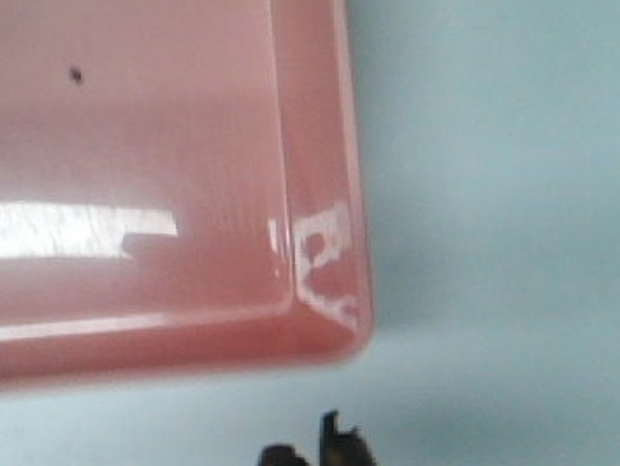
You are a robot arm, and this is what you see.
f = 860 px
Prompt: Next, the distance between the surface at column 540, row 255 and the surface at column 606, row 217.
Options: 5cm | 3cm | 8cm
Response: 3cm

Prompt: How far into the scene is the surface at column 301, row 373, counting from the camera?
Options: 35cm | 22cm | 9cm | 14cm
Response: 35cm

Prompt: Compute the depth of the surface at column 417, row 162 in camera coordinates.
Options: 36cm | 66cm
Response: 36cm

Prompt: What distance is there between the surface at column 483, row 30 and the surface at column 301, row 373?
Options: 44cm | 16cm | 10cm | 27cm
Response: 16cm

Prompt: Estimate the distance between the camera and the surface at column 248, row 306.
Options: 34cm | 89cm | 143cm | 55cm
Response: 34cm

